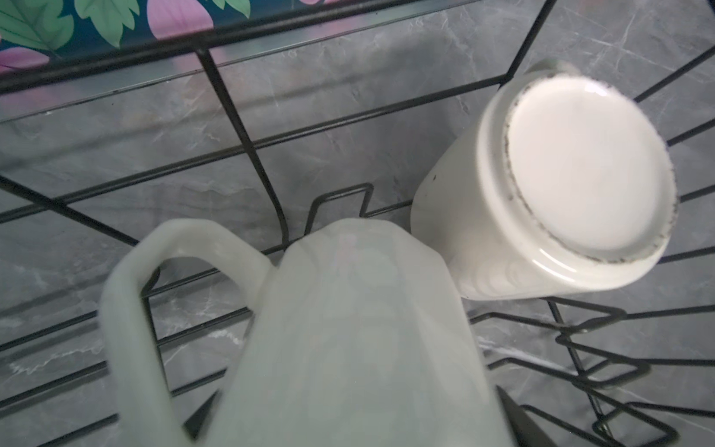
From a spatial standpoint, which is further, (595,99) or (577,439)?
(577,439)

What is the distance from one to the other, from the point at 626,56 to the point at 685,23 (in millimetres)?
80

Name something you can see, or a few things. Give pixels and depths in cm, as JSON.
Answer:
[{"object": "white mug", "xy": [547, 191], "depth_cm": 8.8}]

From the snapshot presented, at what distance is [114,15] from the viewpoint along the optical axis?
0.20m

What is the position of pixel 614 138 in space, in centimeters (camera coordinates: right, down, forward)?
(8.5, -2.6, 9.5)

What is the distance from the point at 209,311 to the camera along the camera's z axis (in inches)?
6.84

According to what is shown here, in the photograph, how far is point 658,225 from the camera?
3.38 inches

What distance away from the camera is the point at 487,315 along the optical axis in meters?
0.19

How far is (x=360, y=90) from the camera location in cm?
22.1

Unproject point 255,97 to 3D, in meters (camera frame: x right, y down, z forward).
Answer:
(-0.072, -0.083, 0.211)

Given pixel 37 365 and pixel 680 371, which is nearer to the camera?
pixel 37 365

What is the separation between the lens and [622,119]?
96mm

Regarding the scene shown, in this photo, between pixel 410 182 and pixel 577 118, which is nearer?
pixel 577 118

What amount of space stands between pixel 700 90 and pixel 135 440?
0.42 metres

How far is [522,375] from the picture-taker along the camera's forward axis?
0.597 ft

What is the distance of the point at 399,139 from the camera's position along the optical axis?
0.702ft

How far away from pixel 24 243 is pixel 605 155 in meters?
0.29

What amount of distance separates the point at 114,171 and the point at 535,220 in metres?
0.23
